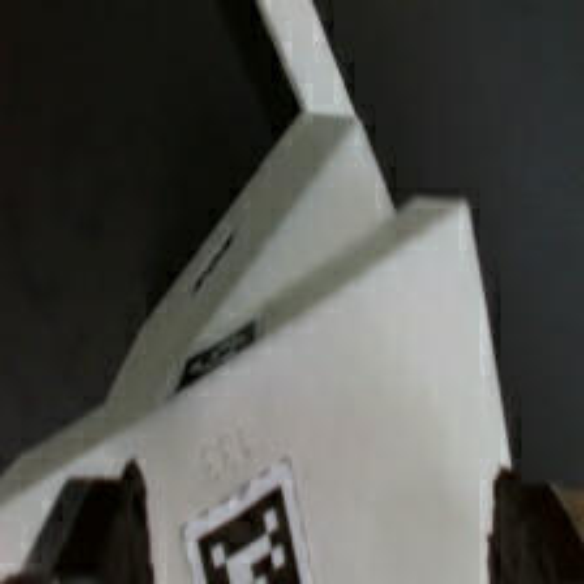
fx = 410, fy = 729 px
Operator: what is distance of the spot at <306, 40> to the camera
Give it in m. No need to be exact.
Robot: about 0.21 meters
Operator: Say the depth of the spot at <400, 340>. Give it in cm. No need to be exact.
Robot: about 9 centimeters
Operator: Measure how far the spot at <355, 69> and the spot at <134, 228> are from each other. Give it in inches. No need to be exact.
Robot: about 6 inches
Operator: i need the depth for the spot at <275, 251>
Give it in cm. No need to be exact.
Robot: about 12 centimeters
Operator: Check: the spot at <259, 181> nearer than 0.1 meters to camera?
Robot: no
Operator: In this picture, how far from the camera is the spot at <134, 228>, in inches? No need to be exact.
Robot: about 10 inches
